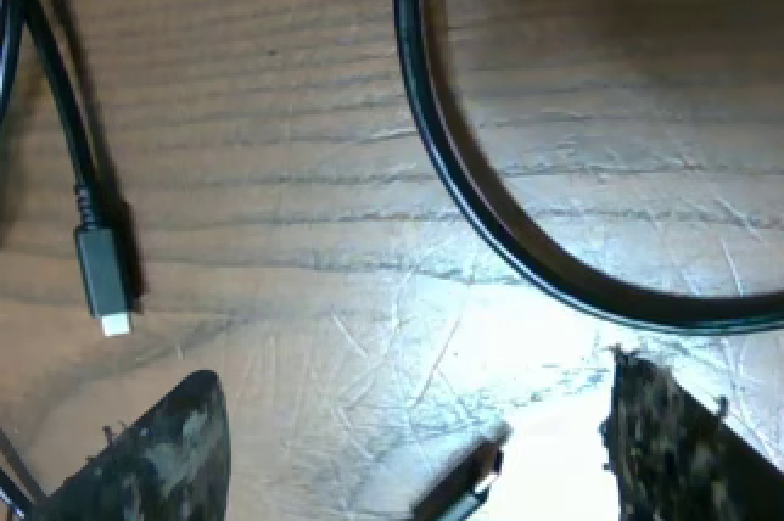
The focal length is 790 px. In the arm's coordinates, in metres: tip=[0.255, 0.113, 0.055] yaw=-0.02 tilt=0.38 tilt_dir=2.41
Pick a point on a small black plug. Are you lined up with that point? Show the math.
Small black plug: at (105, 283)
Where the gripper would land: (500, 286)
Gap right in the picture: about -0.089 m
Gap up in the picture: about -0.007 m
Picture right, in the arm's axes = (cos(yaw), sin(yaw)) = (cos(-0.02), sin(-0.02)) = (1.000, -0.020)
Picture up, in the arm's axes = (-sin(yaw), cos(yaw)) = (0.020, 1.000)
Move = gap right * picture right + gap up * picture up = -0.089 * (1.000, -0.020) + (-0.007) * (0.020, 1.000) = (-0.089, -0.005) m
Target = tip + move = (0.255, 0.113) + (-0.089, -0.005) = (0.166, 0.108) m
Distance to move = sqrt((-0.089)^2 + (-0.005)^2) = 0.089 m
Lined up (within 0.02 m)? 0.089 >= 0.02, so no
